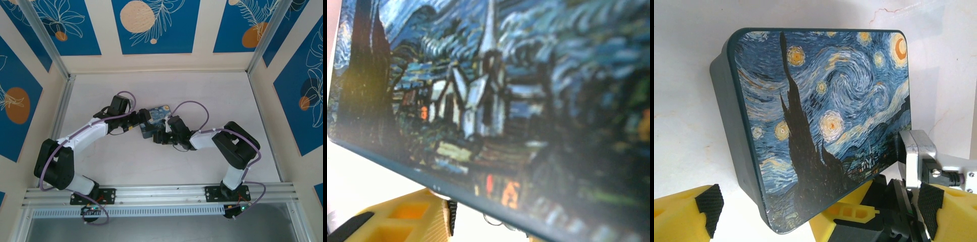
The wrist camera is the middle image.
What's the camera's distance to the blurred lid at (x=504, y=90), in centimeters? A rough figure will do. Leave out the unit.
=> 3
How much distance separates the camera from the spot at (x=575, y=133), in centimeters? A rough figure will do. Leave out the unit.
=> 2
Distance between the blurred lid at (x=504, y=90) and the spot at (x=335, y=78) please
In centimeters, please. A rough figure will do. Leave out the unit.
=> 9
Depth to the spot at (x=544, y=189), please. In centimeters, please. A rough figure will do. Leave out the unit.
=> 2
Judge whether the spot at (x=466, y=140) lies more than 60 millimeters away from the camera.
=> no
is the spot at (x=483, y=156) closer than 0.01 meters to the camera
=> no
